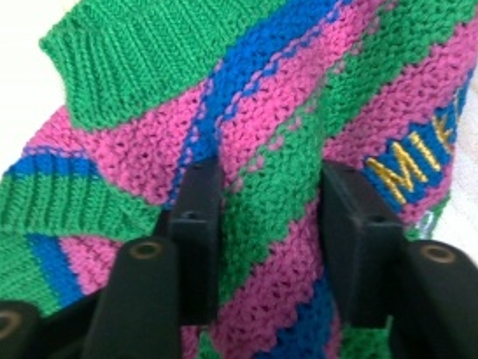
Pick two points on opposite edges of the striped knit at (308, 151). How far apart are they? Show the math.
Real size ≈ 9.8 cm
Opposite edges: (66, 96), (449, 184)
Size in pixels = sqrt((449 - 66)^2 + (184 - 96)^2) = 393 px
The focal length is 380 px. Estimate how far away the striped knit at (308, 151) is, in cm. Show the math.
Depth = focal length * real size / size in pixels = 380 * 9.8 / 393 = 9.5 cm
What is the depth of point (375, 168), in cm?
9.4
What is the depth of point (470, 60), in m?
0.09
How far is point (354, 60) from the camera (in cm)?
9.6
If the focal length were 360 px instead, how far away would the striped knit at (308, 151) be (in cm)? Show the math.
Depth = focal length * real size / size in pixels = 360 * 9.8 / 393 = 9.0 cm
